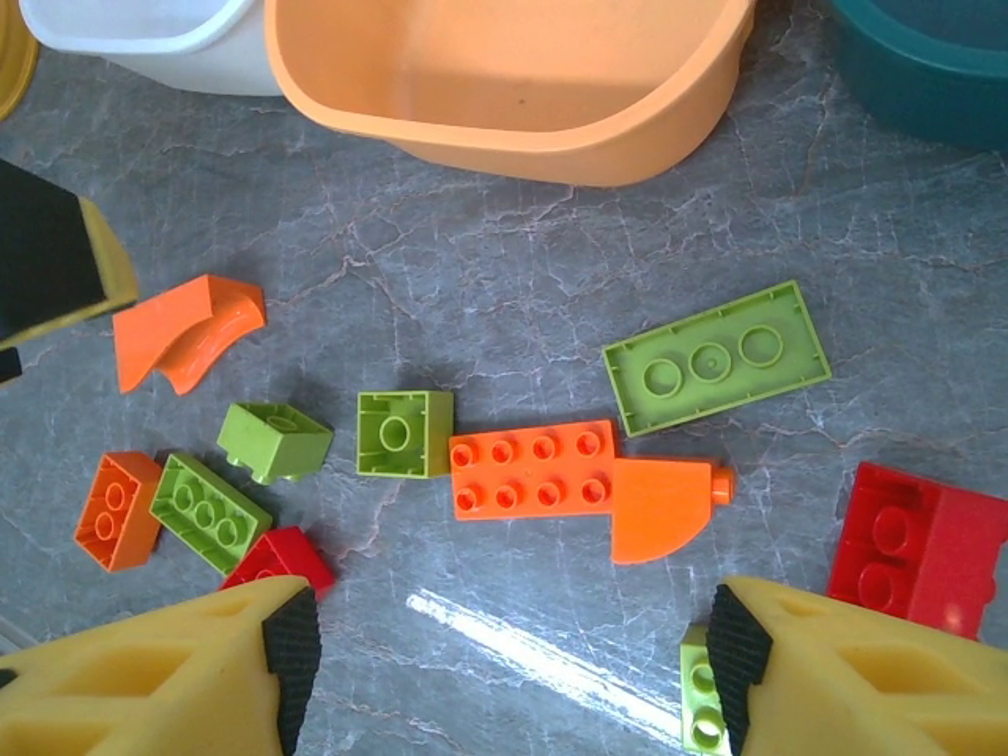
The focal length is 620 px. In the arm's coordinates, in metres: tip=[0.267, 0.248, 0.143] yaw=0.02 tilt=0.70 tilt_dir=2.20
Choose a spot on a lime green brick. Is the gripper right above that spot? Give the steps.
Lime green brick: at (403, 426)
Where the gripper would land: (654, 522)
Offset right in the image ~ -0.099 m
Offset up in the image ~ 0.029 m
Image right, in the arm's axes = (cos(yaw), sin(yaw)) = (cos(0.02), sin(0.02)) = (1.000, 0.020)
Image up, in the arm's axes = (-sin(yaw), cos(yaw)) = (-0.020, 1.000)
Move = offset right * image right + offset up * image up = -0.099 * (1.000, 0.020) + 0.029 * (-0.020, 1.000) = (-0.100, 0.027) m
Target = tip + move = (0.267, 0.248) + (-0.100, 0.027) = (0.167, 0.275) m
Distance to move = sqrt((-0.100)**2 + 0.027**2) = 0.104 m
Lined up (within 0.02 m)? 0.104 >= 0.02, so no
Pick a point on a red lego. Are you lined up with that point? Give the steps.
Red lego: at (922, 542)
Where the gripper would land: (654, 522)
Offset right in the image ~ 0.066 m
Offset up in the image ~ -0.001 m
Image right, in the arm's axes = (cos(yaw), sin(yaw)) = (cos(0.02), sin(0.02)) = (1.000, 0.020)
Image up, in the arm's axes = (-sin(yaw), cos(yaw)) = (-0.020, 1.000)
Move = offset right * image right + offset up * image up = 0.066 * (1.000, 0.020) + (-0.001) * (-0.020, 1.000) = (0.066, 0.000) m
Target = tip + move = (0.267, 0.248) + (0.066, 0.000) = (0.333, 0.248) m
Distance to move = sqrt(0.066**2 + 0.000**2) = 0.066 m
Lined up (within 0.02 m)? 0.066 >= 0.02, so no
